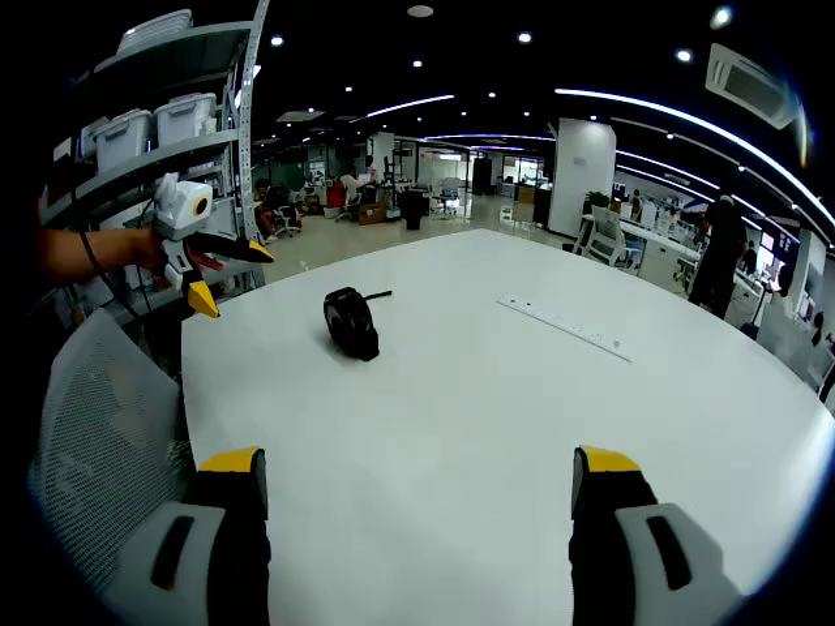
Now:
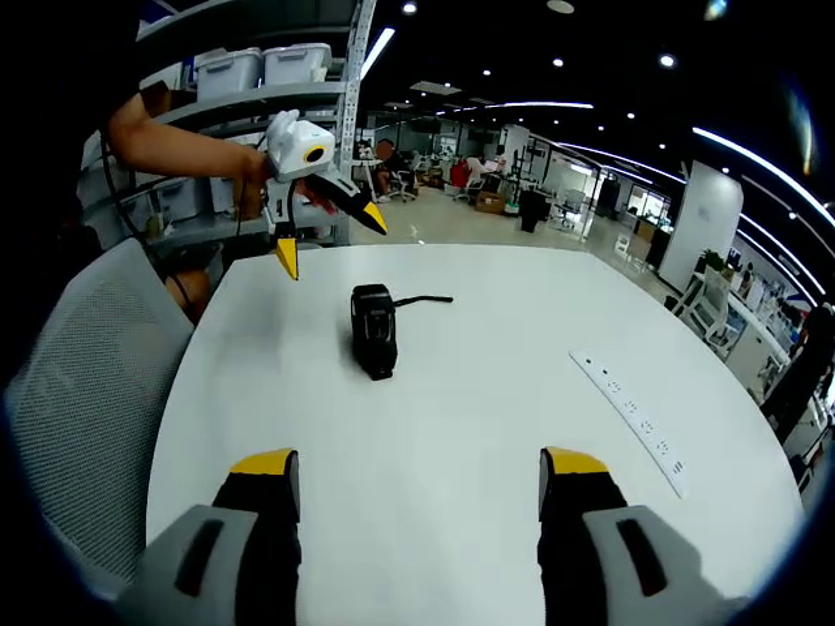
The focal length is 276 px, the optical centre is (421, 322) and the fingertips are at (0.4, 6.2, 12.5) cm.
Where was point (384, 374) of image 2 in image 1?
[373, 353]
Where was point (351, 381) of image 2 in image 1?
[350, 368]
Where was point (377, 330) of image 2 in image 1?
[362, 320]
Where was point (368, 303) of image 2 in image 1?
[346, 302]
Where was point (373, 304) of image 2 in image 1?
[350, 302]
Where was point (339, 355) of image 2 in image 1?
[328, 355]
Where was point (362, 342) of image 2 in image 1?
[348, 335]
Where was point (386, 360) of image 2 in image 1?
[372, 342]
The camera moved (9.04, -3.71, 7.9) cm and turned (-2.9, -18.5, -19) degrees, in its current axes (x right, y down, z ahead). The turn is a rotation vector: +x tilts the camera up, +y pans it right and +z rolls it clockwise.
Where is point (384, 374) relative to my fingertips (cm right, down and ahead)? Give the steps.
In image 1: (373, 353)
Lens distortion: small
With the camera's turn undone = (373, 353) rotated by (2.9, 18.5, 19) degrees = (456, 336)
Parallax in x = 456 − 384 = 72 px
Pixels from centre = 456 − 421 = 35 px
Depth = (focal length × move right − pixels from centre × move ahead) ÷ parallax = (276 × 9.04 − 35 × 7.9) ÷ 72 = (2495.04 − 276.5) ÷ 72 = 2218.54 ÷ 72 = 30.8 cm
Right of the camera = (x − centre x) × depth ÷ focal length = (384 − 421) × 30.8 ÷ 276 = -4.1 cm
Down from the camera = (y − centre y) × depth ÷ focal length = (374 − 322) × 30.8 ÷ 276 = 5.8 cm
Offset = (right, down, depth) − fingertips = (-4.1, 5.8, 30.8) − (0.4, 6.2, 12.5) = (-4.5, -0.4, 18.3) cm
If I closed now, would that point be between the fingertips? no
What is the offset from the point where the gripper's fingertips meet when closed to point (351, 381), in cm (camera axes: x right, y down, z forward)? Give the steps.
In image 1: (350, 368)
Lens distortion: small
With the camera's turn undone = (350, 368) rotated by (2.9, 18.5, 19) degrees = (431, 342)
Parallax in x = 431 − 351 = 80 px
Pixels from centre = 431 − 421 = 10 px
Depth = (focal length × move right − pixels from centre × move ahead) ÷ parallax = (276 × 9.04 − 10 × 7.9) ÷ 80 = (2495.04 − 79) ÷ 80 = 2416.04 ÷ 80 = 30.2 cm
Right of the camera ≈ -7.9 cm
Down from the camera ≈ 6.7 cm
Offset = (right, down, depth) − fingertips = (-7.9, 6.7, 30.2) − (0.4, 6.2, 12.5) = (-8.3, 0.5, 17.7) cm
If I closed now, would that point be between the fingertips? no
